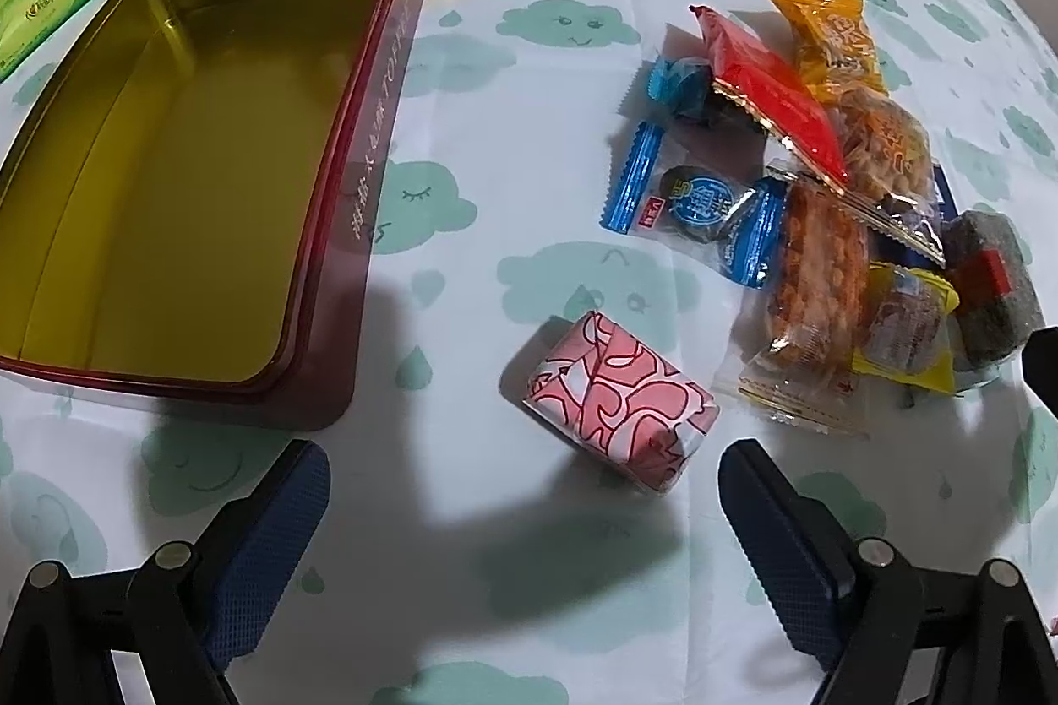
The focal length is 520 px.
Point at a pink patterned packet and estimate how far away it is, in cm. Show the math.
Position in the image: (618, 396)
Edge pixels: (548, 352), (694, 453)
Size in the image = sqrt((694 - 548)^2 + (453 - 352)^2) = 178 px
Actual size ≈ 5.0 cm
Distance from the camera = focal length * actual size / size in the image = 520 * 5.0 / 178 = 14.6 cm
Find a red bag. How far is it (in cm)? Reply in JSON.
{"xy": [774, 100], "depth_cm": 15.1}
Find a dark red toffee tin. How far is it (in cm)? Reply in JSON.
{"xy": [326, 269], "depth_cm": 13.1}
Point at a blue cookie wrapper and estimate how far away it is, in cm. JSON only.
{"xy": [698, 210], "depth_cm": 17.0}
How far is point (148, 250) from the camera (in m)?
0.18
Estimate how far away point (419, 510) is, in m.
0.14
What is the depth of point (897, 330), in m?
0.14
